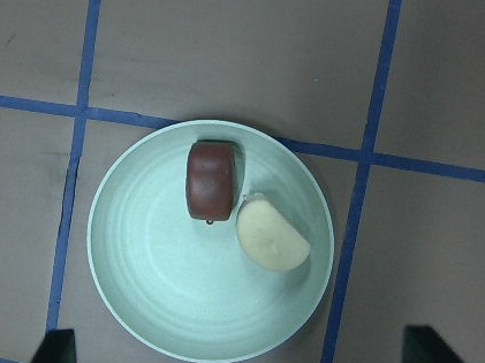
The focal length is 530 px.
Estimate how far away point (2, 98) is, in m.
0.466
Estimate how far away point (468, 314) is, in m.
0.440
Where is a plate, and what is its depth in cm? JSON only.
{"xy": [158, 274], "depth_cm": 46.1}
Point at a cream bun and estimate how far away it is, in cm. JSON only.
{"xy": [273, 233], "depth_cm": 41.2}
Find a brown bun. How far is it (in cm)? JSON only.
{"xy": [212, 179], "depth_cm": 41.2}
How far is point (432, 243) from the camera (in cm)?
43.9
